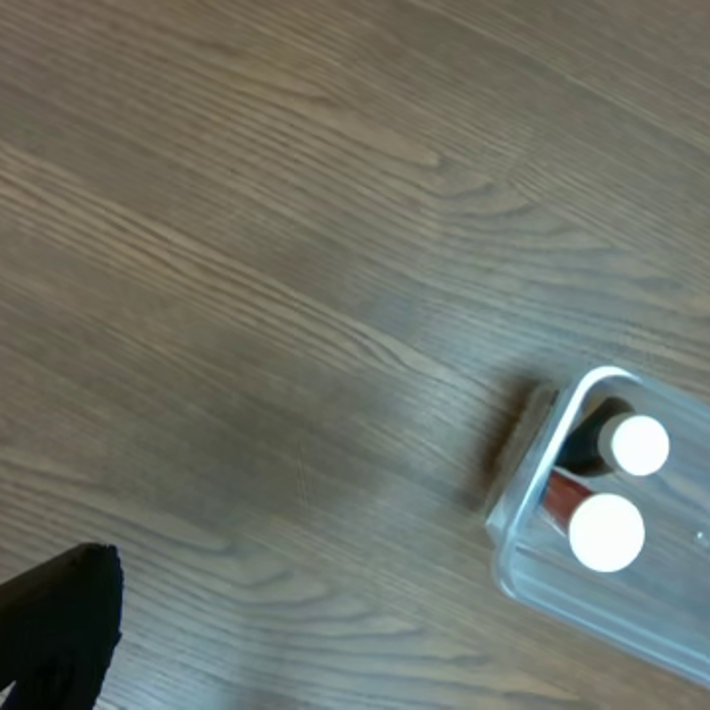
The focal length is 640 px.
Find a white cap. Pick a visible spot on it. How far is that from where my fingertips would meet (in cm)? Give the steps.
Where the fingertips would meet: at (418, 583), depth ≈ 9.5 cm
White cap: at (608, 525), depth ≈ 28.4 cm
Forward = object depth − fingertip depth = 28.4 − 9.5 = 18.9 cm
Right of the fingertips ≈ 8.2 cm
Down from the fingertips ≈ 4.1 cm
Total distance = √(forward² + right² + down²) = √(18.9² + 8.2² + 4.1²) = 21.0 cm
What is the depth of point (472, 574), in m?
0.418
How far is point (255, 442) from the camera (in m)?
0.404
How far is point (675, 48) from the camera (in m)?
0.442
